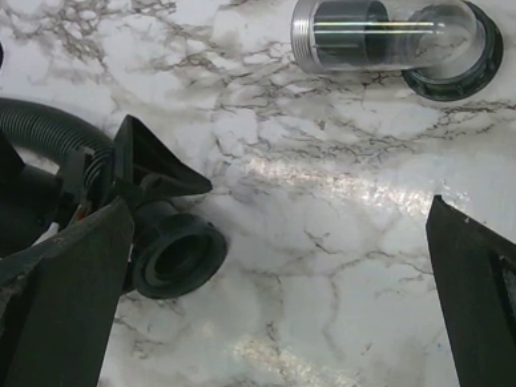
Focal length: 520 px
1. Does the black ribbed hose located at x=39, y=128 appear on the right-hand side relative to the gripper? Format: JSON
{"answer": false}
